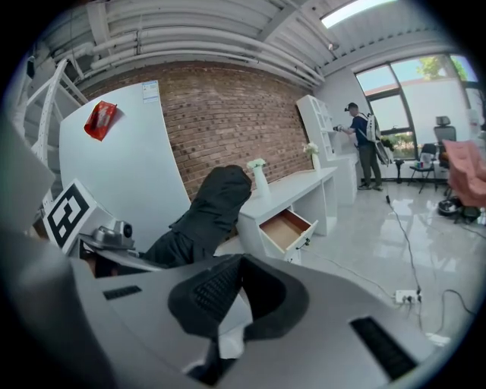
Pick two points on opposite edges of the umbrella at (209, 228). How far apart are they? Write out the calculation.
Actual span ≈ 5.8 cm
Edge pixels: (187, 210), (224, 240)
Span in the image = √((224 - 187)² + (240 - 210)²) = 48 px
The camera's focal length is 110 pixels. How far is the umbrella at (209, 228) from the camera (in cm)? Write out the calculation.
Depth = focal length · actual span / span in the image = 110 · 5.8 / 48 = 13.3 cm
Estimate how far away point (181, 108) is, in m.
0.858
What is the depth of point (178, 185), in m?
0.404
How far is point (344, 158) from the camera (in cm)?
140.0
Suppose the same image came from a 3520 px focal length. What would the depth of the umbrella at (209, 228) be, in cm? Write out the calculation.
Depth = focal length · actual span / span in the image = 3520 · 5.8 / 48 = 425.3 cm
